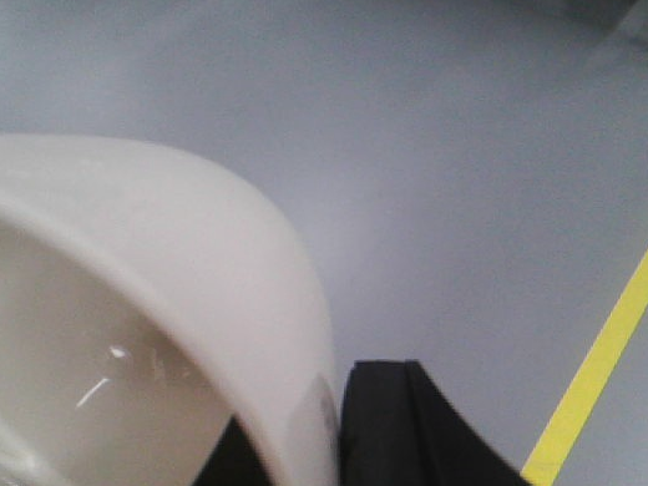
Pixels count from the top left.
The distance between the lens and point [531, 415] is 4.0 feet.
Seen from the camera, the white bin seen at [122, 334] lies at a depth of 0.5 feet.
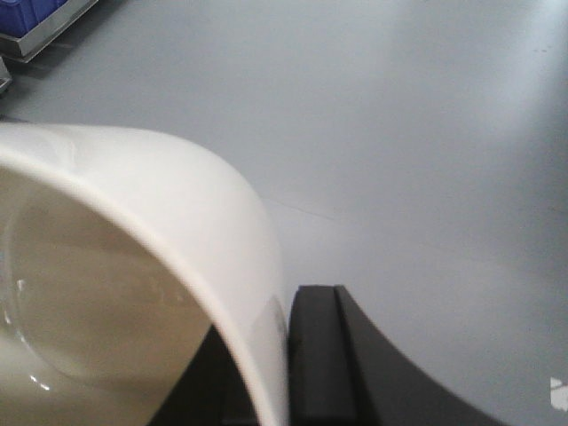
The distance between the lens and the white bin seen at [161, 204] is 0.3 feet.
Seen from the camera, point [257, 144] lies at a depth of 5.0 feet.
